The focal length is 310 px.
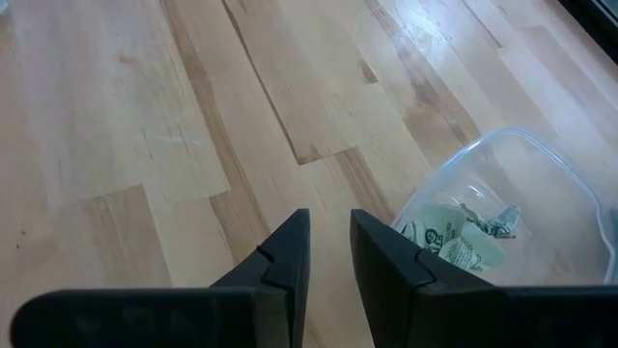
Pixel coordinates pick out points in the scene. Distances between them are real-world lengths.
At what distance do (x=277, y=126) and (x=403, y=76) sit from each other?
0.369 ft

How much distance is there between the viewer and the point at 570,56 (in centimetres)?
30.5

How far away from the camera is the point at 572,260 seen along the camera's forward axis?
0.687ft

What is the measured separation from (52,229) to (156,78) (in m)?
0.104

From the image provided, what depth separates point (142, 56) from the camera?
0.204 meters

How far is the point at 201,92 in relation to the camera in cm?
20.3

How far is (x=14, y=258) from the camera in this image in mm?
145

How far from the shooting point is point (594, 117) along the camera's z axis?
27.5 cm

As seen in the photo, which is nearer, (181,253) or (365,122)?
(181,253)

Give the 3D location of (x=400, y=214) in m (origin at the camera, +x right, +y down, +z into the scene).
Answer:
(0.058, 0.026, 0.197)

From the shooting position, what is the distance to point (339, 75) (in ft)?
0.764

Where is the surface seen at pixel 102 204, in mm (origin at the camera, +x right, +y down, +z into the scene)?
(-106, 16, 163)

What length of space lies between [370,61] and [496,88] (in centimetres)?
11.3

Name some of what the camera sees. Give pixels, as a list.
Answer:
- clear plastic tub (541, 184)

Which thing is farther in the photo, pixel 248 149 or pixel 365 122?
pixel 365 122

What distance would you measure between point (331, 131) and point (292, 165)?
0.125 ft

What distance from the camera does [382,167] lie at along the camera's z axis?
208 millimetres

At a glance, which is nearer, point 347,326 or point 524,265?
point 347,326
